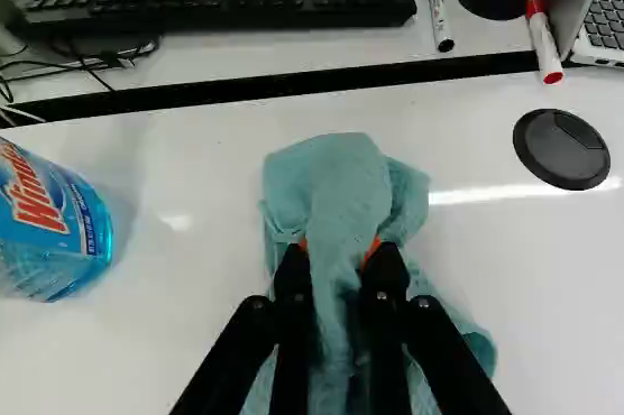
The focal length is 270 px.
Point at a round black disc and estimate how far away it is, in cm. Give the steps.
Location: (560, 148)
Endpoints: (515, 126), (607, 172)
Apparent span = √((607 − 515)² + (172 − 126)²) = 103 px
Actual span ≈ 9.1 cm
Depth = focal length × actual span ÷ apparent span = 270 × 9.1 ÷ 103 = 23.9 cm
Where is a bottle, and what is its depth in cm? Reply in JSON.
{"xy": [39, 223], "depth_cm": 16.2}
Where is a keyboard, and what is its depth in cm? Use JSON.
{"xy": [621, 21], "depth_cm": 29.5}
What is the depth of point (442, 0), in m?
0.306
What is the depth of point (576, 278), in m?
0.208
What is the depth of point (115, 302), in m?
0.204
